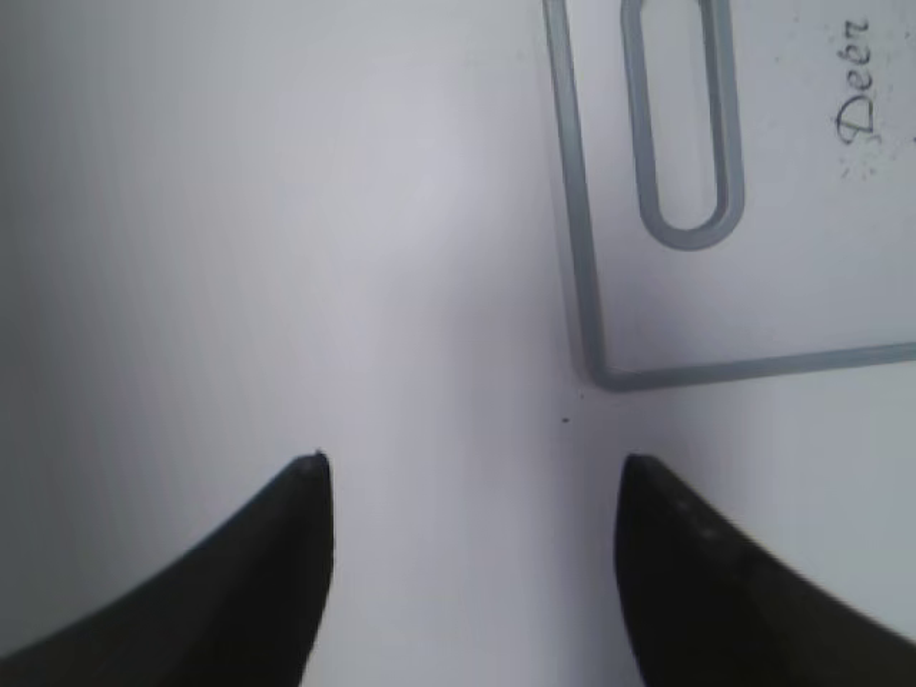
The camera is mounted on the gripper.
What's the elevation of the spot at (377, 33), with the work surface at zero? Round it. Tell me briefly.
Its height is 0 centimeters.
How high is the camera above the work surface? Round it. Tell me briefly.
It's 29 centimeters up.
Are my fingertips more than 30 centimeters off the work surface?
no
